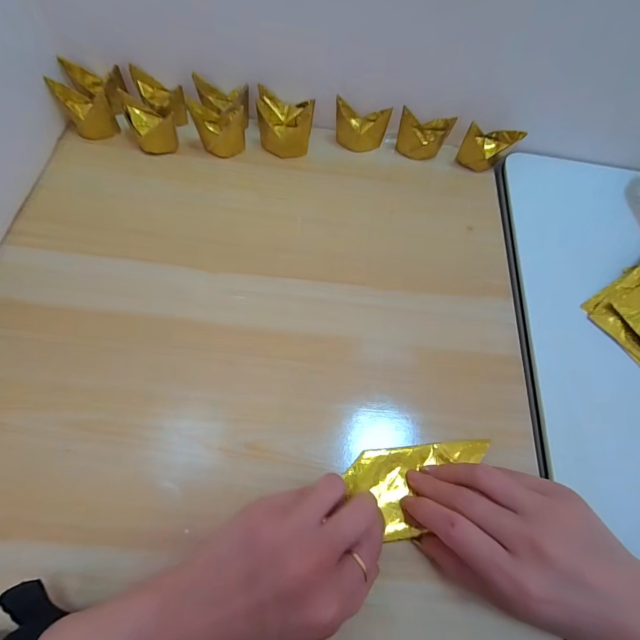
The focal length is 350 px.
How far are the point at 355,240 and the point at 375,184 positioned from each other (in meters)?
0.064

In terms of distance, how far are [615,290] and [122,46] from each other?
22.32 inches

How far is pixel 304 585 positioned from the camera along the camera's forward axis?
16.4cm

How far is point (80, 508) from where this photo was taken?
0.229 meters

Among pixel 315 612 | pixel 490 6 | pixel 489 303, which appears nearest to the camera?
pixel 315 612

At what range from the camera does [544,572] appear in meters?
0.164

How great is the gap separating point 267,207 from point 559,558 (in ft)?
1.171

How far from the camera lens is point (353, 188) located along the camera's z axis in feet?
1.229

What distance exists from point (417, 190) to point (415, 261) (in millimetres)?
79

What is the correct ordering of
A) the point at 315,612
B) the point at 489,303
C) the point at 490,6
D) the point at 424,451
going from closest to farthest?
the point at 315,612 < the point at 424,451 < the point at 489,303 < the point at 490,6

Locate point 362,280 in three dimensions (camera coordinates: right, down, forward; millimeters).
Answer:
(48, -43, 374)

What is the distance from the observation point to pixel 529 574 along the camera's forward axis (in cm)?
16.4

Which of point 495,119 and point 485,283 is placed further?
point 495,119

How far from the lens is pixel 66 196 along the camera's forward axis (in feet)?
1.118

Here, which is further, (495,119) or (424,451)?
(495,119)

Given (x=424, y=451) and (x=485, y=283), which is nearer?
(x=424, y=451)

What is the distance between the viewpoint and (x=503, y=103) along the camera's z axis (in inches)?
29.61

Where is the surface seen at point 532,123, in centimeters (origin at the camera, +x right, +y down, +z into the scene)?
(45.3, -41.6, 72.5)

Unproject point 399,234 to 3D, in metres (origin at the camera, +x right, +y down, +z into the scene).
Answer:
(0.087, -0.091, 0.366)

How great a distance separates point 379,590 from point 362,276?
10.71 inches

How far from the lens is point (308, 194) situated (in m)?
0.372

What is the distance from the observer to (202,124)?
0.362 meters

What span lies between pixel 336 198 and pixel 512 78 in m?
0.669
